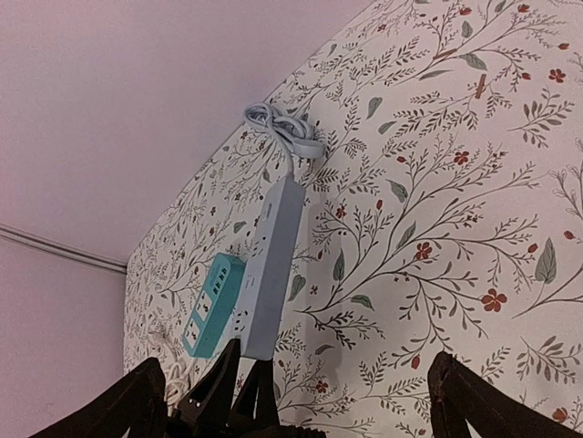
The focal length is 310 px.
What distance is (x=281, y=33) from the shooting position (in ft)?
1.417

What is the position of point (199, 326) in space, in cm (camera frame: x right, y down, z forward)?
(-13.2, 15.4, 40.8)

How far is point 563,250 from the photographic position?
16.4 centimetres

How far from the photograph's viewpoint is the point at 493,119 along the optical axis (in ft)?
0.757

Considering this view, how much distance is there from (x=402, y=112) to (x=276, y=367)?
1.031 feet

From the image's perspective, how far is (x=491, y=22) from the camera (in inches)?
9.72

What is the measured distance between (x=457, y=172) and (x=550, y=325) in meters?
0.150

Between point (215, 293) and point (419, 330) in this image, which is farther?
point (215, 293)

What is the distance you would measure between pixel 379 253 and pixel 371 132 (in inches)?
5.41

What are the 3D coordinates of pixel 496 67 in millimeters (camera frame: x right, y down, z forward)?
(200, -148, 237)

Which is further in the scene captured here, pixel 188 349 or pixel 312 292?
pixel 188 349

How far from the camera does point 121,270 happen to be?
0.873 m

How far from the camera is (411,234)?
0.263 m

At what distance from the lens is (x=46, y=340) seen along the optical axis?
0.595 meters

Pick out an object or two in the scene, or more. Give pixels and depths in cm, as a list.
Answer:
- strip [274,256]: 26.0 cm

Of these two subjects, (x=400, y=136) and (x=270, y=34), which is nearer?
(x=400, y=136)

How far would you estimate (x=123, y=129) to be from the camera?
20.35 inches

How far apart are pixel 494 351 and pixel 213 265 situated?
35.7cm
